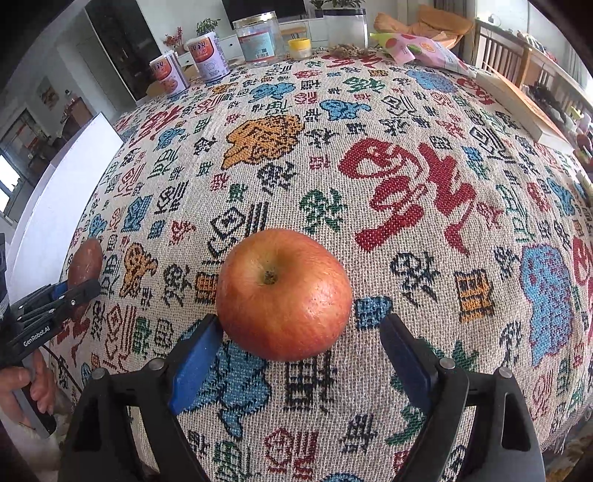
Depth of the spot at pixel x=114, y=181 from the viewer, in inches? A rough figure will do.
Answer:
10 in
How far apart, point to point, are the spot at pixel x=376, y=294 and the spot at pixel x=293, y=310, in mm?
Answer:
66 mm
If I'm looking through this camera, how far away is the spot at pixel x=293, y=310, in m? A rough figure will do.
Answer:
0.09 m
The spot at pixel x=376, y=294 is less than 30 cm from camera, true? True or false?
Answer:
True
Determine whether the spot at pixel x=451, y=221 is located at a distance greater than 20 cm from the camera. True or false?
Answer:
False
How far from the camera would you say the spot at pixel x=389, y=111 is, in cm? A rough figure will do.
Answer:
21 cm
